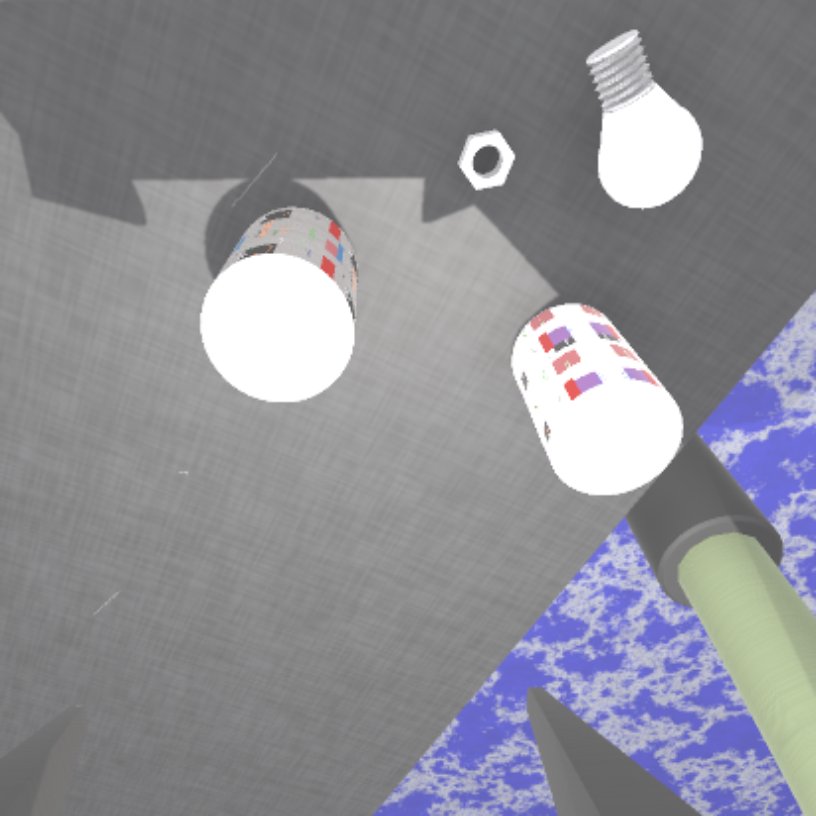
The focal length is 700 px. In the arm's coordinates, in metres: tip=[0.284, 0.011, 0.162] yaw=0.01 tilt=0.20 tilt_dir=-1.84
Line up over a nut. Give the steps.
Nut: at (498, 171)
Going straight down, the gripper lands at: (341, 353)
Error right in the picture ≈ 0.084 m
Error up in the picture ≈ 0.064 m
Picture right, in the arm's axes = (cos(yaw), sin(yaw)) = (cos(0.01), sin(0.01)) = (1.000, 0.010)
Picture up, in the arm's axes = (-sin(yaw), cos(yaw)) = (-0.010, 1.000)
Move = error right × picture right + error up × picture up = 0.084 × (1.000, 0.010) + 0.064 × (-0.010, 1.000) = (0.083, 0.065) m
Target = tip + move = (0.284, 0.011) + (0.083, 0.065) = (0.367, 0.076) m
Length of the move = √(0.083² + 0.065²) = 0.105 m
Lined up to begin with (within 0.02 m)? 0.105 ≥ 0.02, so no
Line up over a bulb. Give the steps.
Bulb: at (640, 129)
Going straight down, the gripper lands at: (341, 353)
Error right in the picture ≈ 0.147 m
Error up in the picture ≈ 0.087 m
Picture right, in the arm's axes = (cos(yaw), sin(yaw)) = (cos(0.01), sin(0.01)) = (1.000, 0.010)
Picture up, in the arm's axes = (-sin(yaw), cos(yaw)) = (-0.010, 1.000)
Move = error right × picture right + error up × picture up = 0.147 × (1.000, 0.010) + 0.087 × (-0.010, 1.000) = (0.146, 0.088) m
Target = tip + move = (0.284, 0.011) + (0.146, 0.088) = (0.430, 0.099) m
Length of the move = √(0.146² + 0.088²) = 0.170 m
Lined up to begin with (within 0.02 m)? 0.170 ≥ 0.02, so no
